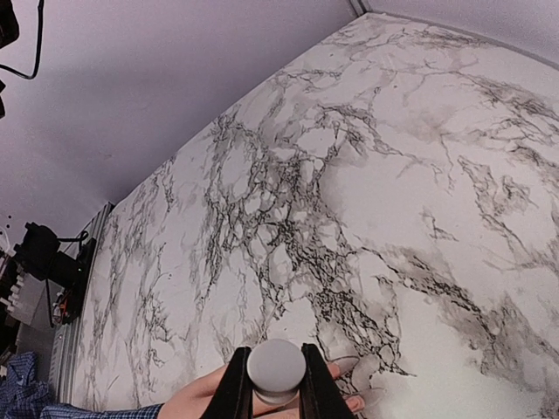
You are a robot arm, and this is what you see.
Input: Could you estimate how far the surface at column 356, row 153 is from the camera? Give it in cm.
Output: 27.5 centimeters or so.
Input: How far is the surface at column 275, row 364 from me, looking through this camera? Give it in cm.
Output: Maybe 7.3 centimeters.
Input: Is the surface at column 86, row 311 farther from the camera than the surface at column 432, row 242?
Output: yes
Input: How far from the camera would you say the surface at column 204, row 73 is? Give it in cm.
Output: 54.4 centimeters.
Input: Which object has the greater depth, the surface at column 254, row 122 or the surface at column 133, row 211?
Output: That would be the surface at column 133, row 211.
